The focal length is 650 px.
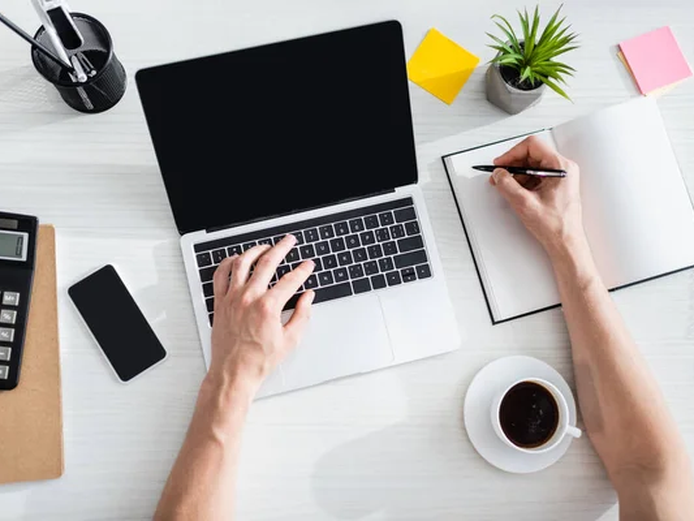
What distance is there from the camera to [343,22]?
1.07 m

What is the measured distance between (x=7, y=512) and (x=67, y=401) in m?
0.17

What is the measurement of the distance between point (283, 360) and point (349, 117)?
0.37 metres

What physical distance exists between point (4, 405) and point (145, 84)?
50 cm

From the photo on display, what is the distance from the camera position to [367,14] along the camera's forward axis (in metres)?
1.07

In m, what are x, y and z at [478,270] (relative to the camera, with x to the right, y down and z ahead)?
(0.20, 0.02, 1.01)

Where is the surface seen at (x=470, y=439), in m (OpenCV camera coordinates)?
(0.18, 0.26, 0.96)

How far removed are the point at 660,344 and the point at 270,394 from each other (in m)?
0.61

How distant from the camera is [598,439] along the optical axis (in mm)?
951

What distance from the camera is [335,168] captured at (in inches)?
37.9

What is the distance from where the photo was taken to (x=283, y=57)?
892mm

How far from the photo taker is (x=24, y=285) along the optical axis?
946mm

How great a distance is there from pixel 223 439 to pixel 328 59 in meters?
0.55

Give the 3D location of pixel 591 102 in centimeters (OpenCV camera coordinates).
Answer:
(40, -26, 107)

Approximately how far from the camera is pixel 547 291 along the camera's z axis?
1.00m

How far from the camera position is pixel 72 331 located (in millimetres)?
966

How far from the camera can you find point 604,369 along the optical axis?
37.1 inches

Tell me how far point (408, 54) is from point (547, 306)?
1.52 ft
